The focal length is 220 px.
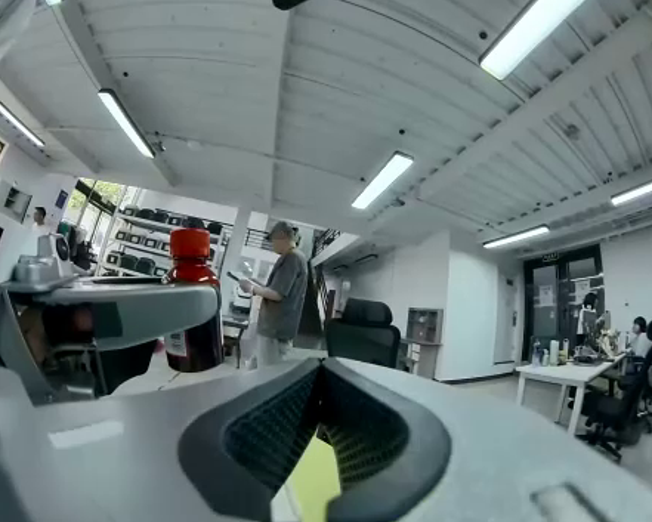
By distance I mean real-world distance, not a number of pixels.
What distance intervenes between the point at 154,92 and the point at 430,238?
4.572m

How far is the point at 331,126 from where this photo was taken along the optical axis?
201.0 cm

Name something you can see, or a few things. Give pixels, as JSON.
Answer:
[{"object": "bottle", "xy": [194, 348]}]

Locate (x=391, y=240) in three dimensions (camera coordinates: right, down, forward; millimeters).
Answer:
(1306, -411, 4365)

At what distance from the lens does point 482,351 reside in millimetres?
3383

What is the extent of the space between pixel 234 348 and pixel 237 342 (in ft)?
1.151

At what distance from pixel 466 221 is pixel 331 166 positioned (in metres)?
2.427

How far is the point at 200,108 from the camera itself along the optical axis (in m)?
1.885

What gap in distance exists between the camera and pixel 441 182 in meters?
2.324

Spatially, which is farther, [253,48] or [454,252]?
[454,252]

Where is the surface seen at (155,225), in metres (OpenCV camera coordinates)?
(-2.686, -0.537, 3.002)

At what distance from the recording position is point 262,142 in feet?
7.829

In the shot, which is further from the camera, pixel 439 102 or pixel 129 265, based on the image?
pixel 129 265

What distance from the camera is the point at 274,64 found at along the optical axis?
1.249 metres

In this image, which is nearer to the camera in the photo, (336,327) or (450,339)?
(336,327)

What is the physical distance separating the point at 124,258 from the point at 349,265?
194.69 inches

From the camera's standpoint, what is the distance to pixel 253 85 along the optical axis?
1594 mm

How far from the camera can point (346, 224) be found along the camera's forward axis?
13.498 feet
